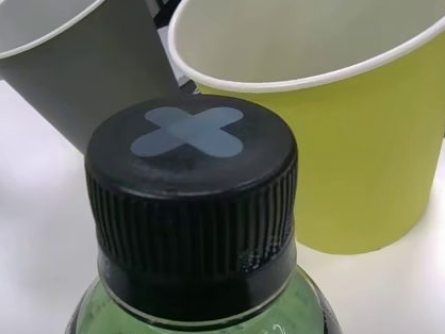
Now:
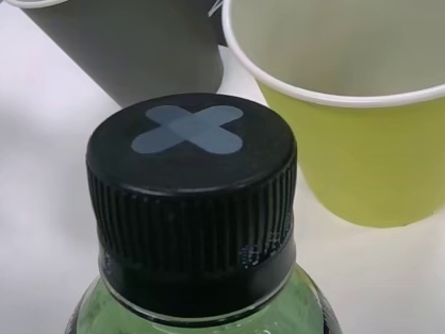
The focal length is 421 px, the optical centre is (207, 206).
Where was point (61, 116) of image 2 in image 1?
[36, 179]
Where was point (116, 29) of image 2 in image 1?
[80, 77]
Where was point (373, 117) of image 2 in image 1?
[317, 103]
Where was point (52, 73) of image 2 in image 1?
[30, 142]
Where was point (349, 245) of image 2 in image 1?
[327, 274]
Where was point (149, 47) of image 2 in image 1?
[114, 95]
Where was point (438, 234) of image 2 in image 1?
[416, 254]
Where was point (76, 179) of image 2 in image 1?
[47, 237]
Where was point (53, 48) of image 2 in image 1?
[32, 120]
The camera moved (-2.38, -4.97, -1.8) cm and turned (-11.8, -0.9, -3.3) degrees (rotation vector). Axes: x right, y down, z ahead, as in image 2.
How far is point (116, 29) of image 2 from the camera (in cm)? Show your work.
In image 1: (80, 77)
Lens distortion: small
Corrected for the turn = (80, 77) rotated by (11.8, 0.9, 3.3) degrees = (87, -33)
Shift in y = -33 - 29 = -62 px
Pixels from centre = -33 - 206 = -239 px
Depth = (focal length * move down - pixels from centre * move ahead) / shift = (421 * (-4.97) - (-239) * (-1.8)) / (-62) = (-2092.37 - 430.2) / (-62) = -2522.57 / (-62) = 40.7 cm
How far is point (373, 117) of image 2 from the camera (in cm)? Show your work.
In image 1: (317, 103)
Lens distortion: small
Corrected for the turn = (317, 103) rotated by (11.8, 0.9, 3.3) degrees = (342, 12)
Shift in y = 12 - 117 = -105 px
Pixels from centre = 12 - 206 = -194 px
Depth = (focal length * move down - pixels from centre * move ahead) / shift = (421 * (-4.97) - (-194) * (-1.8)) / (-105) = (-2092.37 - 349.2) / (-105) = -2441.57 / (-105) = 23.3 cm
